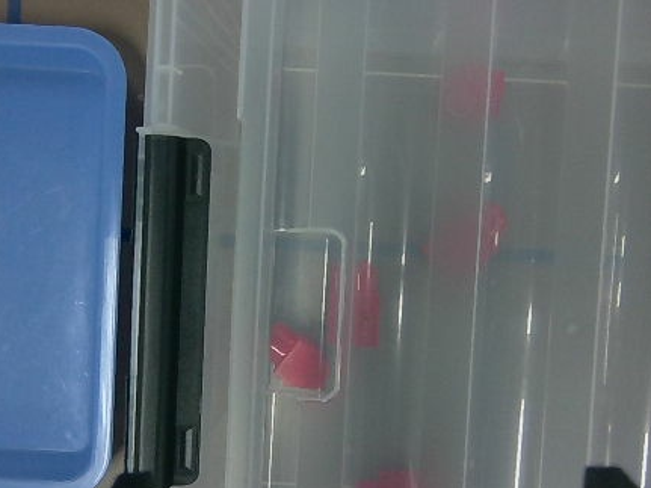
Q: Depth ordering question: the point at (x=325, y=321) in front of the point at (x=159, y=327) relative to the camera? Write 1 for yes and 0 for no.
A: 0
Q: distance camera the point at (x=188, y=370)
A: 34.5 cm.
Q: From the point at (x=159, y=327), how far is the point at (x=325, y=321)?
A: 14.6 cm.
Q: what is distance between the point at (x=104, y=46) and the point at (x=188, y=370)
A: 25.1 cm.
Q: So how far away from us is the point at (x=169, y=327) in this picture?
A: 34.0 cm.
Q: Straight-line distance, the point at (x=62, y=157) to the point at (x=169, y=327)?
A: 22.7 cm.
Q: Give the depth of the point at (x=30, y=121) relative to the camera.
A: 50.3 cm.
